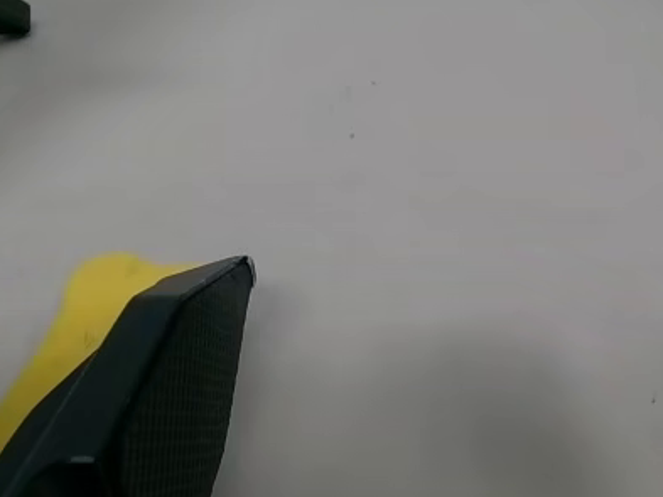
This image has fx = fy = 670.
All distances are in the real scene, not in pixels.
How far is it from the spot at x=149, y=346 over to the spot at x=427, y=381? Round it.

7 cm

For this photo, is the spot at x=549, y=415 or the spot at x=149, y=346 closer to the camera?

The spot at x=149, y=346

In this picture, how far from the camera is the spot at x=76, y=344? Round it.

14 cm

How far into the scene is the spot at x=427, y=381, counting from the camera? Round it.

13 cm

How far into the scene is the spot at x=500, y=336, counting from the camera? Round it.

14 cm

Check whether the distance from the camera to the spot at x=132, y=383 exceeds 13 cm. Reply YES or NO.

NO

